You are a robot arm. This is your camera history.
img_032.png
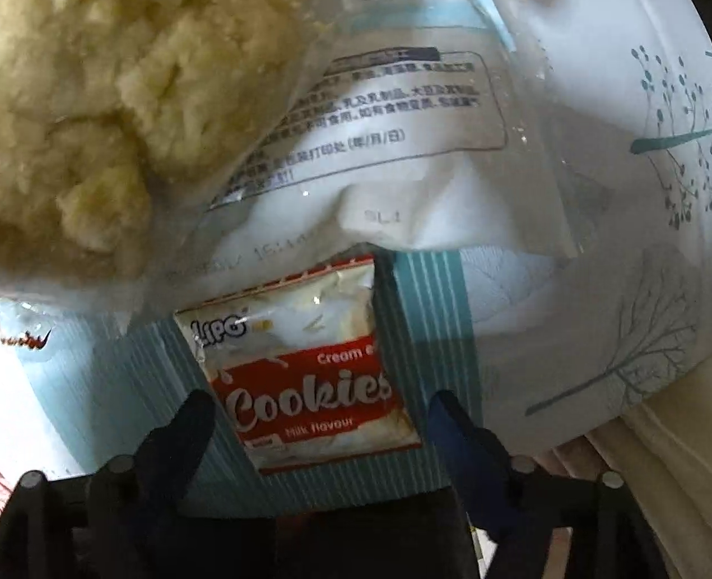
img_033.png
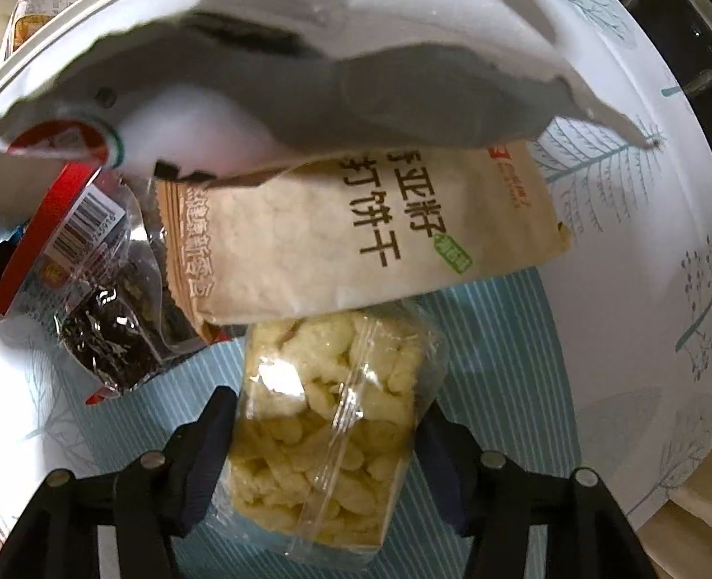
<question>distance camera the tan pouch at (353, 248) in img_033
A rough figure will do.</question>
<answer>8 cm</answer>
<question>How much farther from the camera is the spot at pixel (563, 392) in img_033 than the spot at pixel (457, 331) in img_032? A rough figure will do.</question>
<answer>2 cm</answer>
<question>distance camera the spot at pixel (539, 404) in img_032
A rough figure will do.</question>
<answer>11 cm</answer>
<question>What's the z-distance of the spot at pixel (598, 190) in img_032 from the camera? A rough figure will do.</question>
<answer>9 cm</answer>
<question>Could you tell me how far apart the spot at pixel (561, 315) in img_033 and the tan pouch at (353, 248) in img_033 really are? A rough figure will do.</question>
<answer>10 cm</answer>
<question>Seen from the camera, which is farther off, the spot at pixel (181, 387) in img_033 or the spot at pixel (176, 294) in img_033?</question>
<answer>the spot at pixel (181, 387) in img_033</answer>
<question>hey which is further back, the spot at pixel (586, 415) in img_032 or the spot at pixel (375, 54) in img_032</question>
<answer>the spot at pixel (586, 415) in img_032</answer>
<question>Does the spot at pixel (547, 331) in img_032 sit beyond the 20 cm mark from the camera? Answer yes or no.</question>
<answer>no</answer>
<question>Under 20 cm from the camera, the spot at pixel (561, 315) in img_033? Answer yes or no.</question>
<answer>yes</answer>
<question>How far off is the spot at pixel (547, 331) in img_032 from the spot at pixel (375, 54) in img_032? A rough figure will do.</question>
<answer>10 cm</answer>
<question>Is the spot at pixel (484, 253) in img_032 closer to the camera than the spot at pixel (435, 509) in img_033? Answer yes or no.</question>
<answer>yes</answer>
